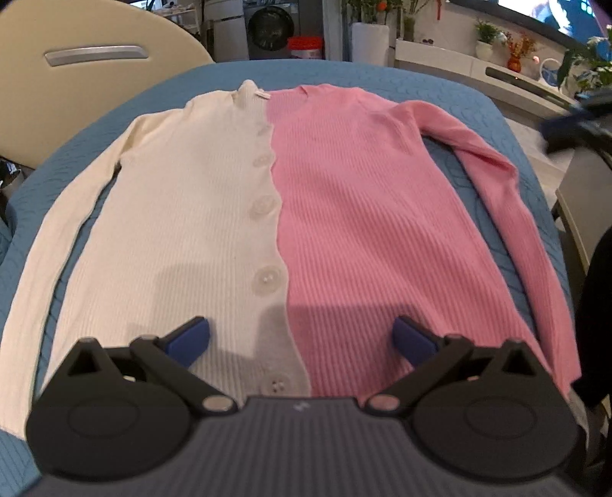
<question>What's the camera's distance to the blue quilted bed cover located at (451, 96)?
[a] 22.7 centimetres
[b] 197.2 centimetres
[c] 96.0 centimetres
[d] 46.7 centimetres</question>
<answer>[d] 46.7 centimetres</answer>
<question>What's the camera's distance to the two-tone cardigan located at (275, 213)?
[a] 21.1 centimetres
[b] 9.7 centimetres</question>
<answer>[a] 21.1 centimetres</answer>
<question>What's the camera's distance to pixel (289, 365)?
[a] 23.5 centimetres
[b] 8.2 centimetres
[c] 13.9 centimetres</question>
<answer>[c] 13.9 centimetres</answer>
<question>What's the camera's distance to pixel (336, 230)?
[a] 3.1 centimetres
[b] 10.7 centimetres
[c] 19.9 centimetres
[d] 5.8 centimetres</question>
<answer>[c] 19.9 centimetres</answer>
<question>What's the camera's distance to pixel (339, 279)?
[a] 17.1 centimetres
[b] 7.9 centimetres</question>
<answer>[a] 17.1 centimetres</answer>
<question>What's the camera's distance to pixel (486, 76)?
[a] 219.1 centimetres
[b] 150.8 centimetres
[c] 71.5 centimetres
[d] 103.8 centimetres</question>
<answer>[b] 150.8 centimetres</answer>
